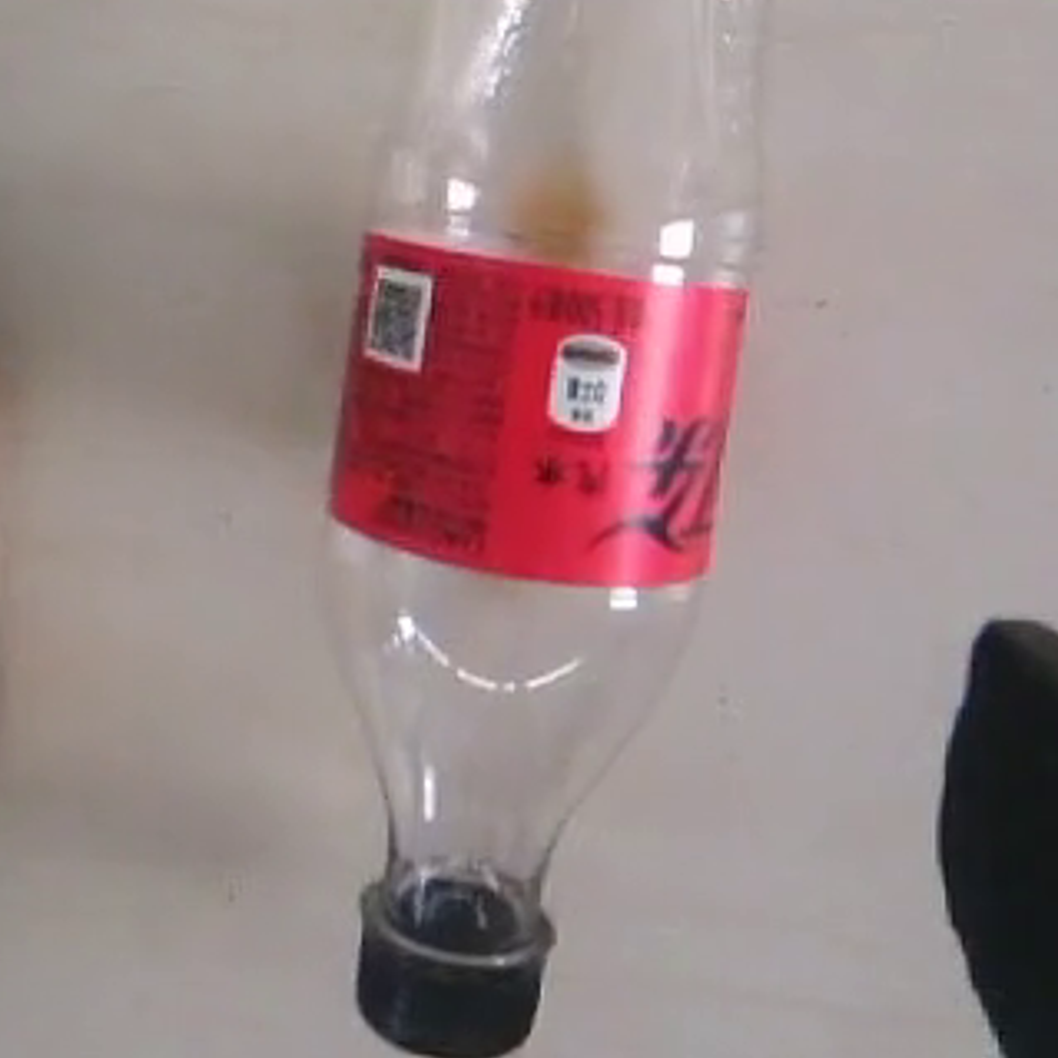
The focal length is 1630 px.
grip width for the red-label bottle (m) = 0.06
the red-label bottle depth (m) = 0.23
